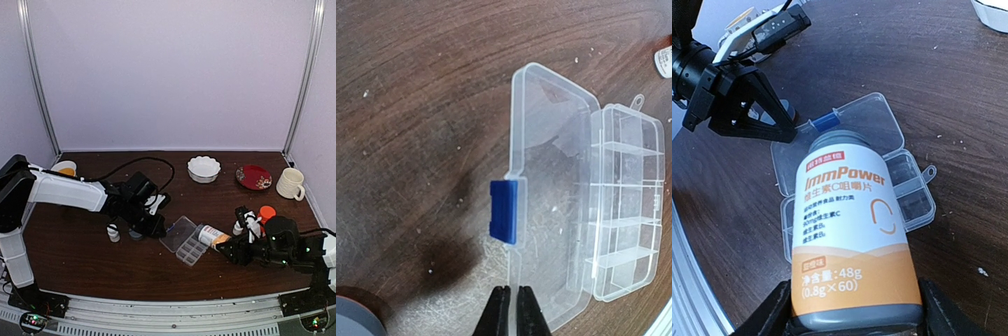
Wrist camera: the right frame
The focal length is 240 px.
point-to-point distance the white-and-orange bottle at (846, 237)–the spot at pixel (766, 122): 21.2 cm
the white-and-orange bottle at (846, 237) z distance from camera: 8.1 cm
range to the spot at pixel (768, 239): 23.2 cm
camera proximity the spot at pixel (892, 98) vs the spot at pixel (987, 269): the spot at pixel (987, 269)
